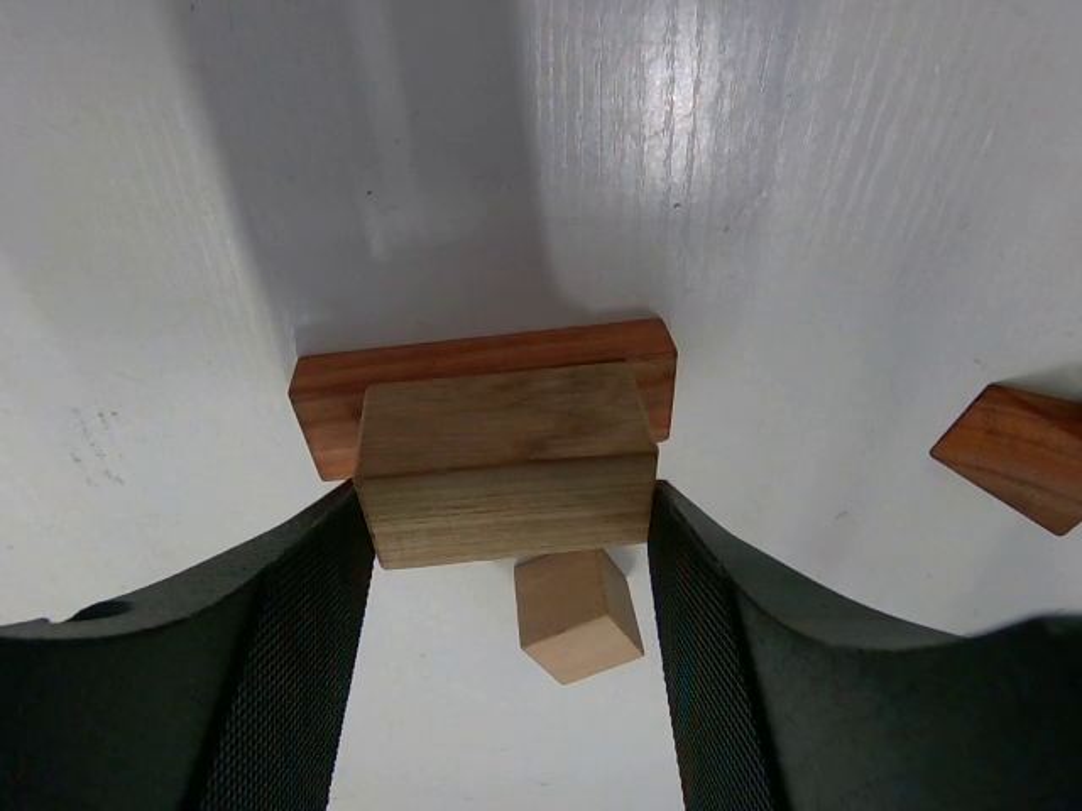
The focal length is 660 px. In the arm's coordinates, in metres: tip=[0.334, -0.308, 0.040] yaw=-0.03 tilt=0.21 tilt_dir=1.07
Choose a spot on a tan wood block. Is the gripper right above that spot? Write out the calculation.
Tan wood block: pixel (504, 465)
Spot straight below the gripper: (512, 488)
Offset right in the image ≈ -0.002 m
Offset up in the image ≈ 0.021 m
Image right, in the arm's axes = (cos(yaw), sin(yaw)) = (cos(-0.03), sin(-0.03)) = (1.000, -0.030)
Image up, in the arm's axes = (-sin(yaw), cos(yaw)) = (0.030, 1.000)
Move = offset right × image right + offset up × image up = -0.002 × (1.000, -0.030) + 0.021 × (0.030, 1.000) = (-0.001, 0.021) m
Target = tip + move = (0.334, -0.308) + (-0.001, 0.021) = (0.333, -0.287) m
Distance to move = √((-0.001)² + 0.021²) = 0.021 m
Lined up (within 0.02 m)? 0.021 ≥ 0.02, so no
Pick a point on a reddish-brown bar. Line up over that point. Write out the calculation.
Reddish-brown bar: pixel (482, 364)
Spot straight below the gripper: (512, 488)
Offset right in the image ≈ -0.005 m
Offset up in the image ≈ 0.020 m
Image right, in the arm's axes = (cos(yaw), sin(yaw)) = (cos(-0.03), sin(-0.03)) = (1.000, -0.030)
Image up, in the arm's axes = (-sin(yaw), cos(yaw)) = (0.030, 1.000)
Move = offset right × image right + offset up × image up = -0.005 × (1.000, -0.030) + 0.020 × (0.030, 1.000) = (-0.004, 0.020) m
Target = tip + move = (0.334, -0.308) + (-0.004, 0.020) = (0.330, -0.288) m
Distance to move = √((-0.004)² + 0.020²) = 0.02040 m
Lined up before the move (within 0.02 m)? 0.02040 ≥ 0.02, so no
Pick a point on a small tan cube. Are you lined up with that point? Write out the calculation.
Small tan cube: pixel (579, 614)
Spot straight below the gripper: (512, 488)
Offset right in the image ≈ 0.019 m
Offset up in the image ≈ -0.063 m
Image right, in the arm's axes = (cos(yaw), sin(yaw)) = (cos(-0.03), sin(-0.03)) = (1.000, -0.030)
Image up, in the arm's axes = (-sin(yaw), cos(yaw)) = (0.030, 1.000)
Move = offset right × image right + offset up × image up = 0.019 × (1.000, -0.030) + (-0.063) × (0.030, 1.000) = (0.017, -0.064) m
Target = tip + move = (0.334, -0.308) + (0.017, -0.064) = (0.351, -0.372) m
Distance to move = √(0.017² + (-0.064)²) = 0.066 m
Lined up (within 0.02 m)? 0.066 ≥ 0.02, so no
